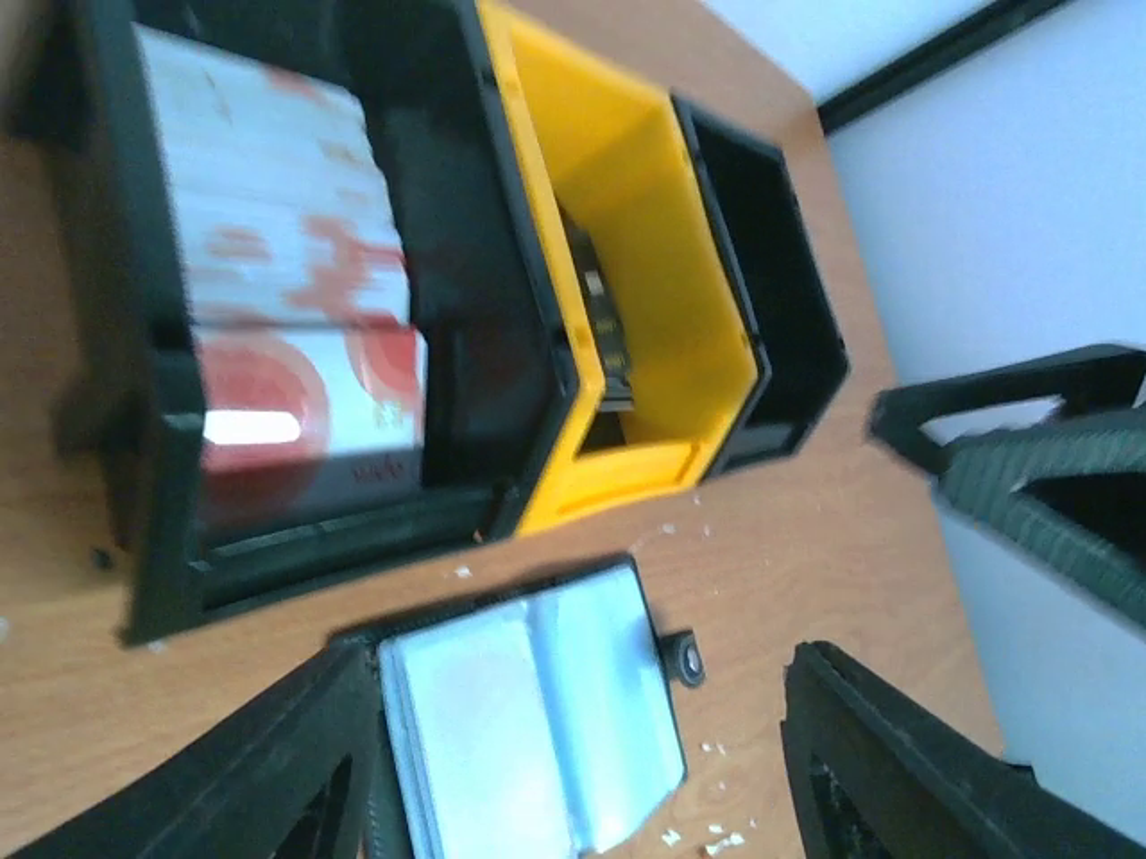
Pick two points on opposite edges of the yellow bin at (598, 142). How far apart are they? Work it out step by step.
Real span ~ 18.3 cm
Opposite edges: (608, 63), (641, 498)
Span in pixels = sqrt((641 - 608)**2 + (498 - 63)**2) = 436 px
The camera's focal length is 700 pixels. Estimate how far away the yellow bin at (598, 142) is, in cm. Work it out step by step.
Depth = focal length * real span / span in pixels = 700 * 18.3 / 436 = 29.4 cm
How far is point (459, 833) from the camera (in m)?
0.217
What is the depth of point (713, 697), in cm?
35.3
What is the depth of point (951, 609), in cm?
65.2
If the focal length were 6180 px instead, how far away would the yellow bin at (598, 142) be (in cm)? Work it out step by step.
Depth = focal length * real span / span in pixels = 6180 * 18.3 / 436 = 259.4 cm
